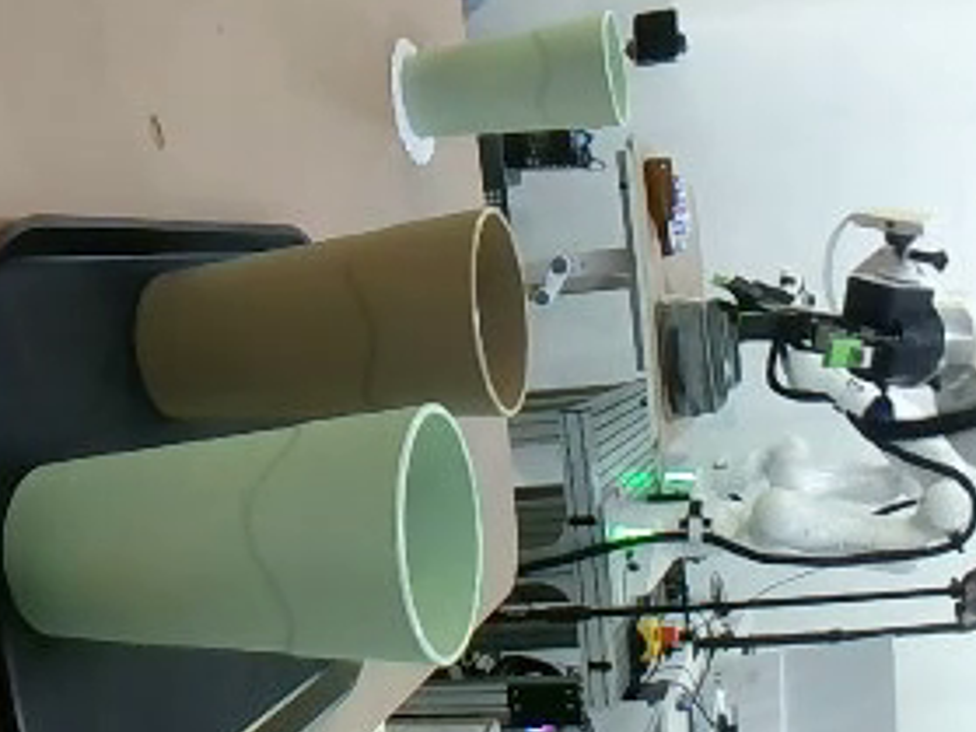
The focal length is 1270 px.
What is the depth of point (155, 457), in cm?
42.8
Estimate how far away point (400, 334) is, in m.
0.483
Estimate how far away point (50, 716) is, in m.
0.463
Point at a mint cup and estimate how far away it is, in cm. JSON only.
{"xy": [550, 78], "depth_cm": 92.3}
